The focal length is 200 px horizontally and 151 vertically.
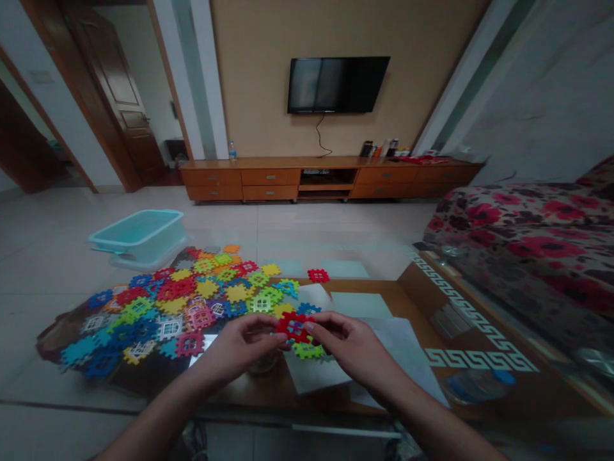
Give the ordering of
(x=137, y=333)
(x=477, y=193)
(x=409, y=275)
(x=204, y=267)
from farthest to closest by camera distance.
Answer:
(x=477, y=193) > (x=409, y=275) > (x=204, y=267) > (x=137, y=333)

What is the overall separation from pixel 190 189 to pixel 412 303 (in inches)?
77.26

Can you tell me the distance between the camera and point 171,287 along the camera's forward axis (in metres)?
0.437

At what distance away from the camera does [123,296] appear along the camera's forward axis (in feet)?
1.329

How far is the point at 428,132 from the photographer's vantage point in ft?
6.968

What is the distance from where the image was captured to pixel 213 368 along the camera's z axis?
22.6 centimetres

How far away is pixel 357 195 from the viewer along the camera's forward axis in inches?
79.77

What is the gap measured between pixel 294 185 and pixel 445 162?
137.9 cm

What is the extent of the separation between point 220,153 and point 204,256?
67.03 inches

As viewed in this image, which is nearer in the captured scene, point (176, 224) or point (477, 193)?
point (176, 224)

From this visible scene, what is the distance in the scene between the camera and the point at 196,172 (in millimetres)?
1619

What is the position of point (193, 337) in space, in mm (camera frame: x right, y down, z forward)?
(-228, 288, 363)

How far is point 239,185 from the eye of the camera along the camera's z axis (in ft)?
5.664

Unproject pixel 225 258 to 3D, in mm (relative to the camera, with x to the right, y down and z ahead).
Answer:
(-252, 118, 580)

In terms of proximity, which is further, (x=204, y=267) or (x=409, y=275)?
(x=409, y=275)

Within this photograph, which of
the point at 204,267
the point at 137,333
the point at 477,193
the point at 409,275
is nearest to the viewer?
the point at 137,333

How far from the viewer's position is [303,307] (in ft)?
1.561

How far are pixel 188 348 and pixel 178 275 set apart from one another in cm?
22.5

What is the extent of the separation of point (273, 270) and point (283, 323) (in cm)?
27.4

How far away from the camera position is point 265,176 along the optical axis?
1664mm

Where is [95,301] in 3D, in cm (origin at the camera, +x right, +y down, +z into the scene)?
(-52.7, 23.9, 39.2)

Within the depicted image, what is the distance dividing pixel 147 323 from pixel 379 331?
0.767 metres
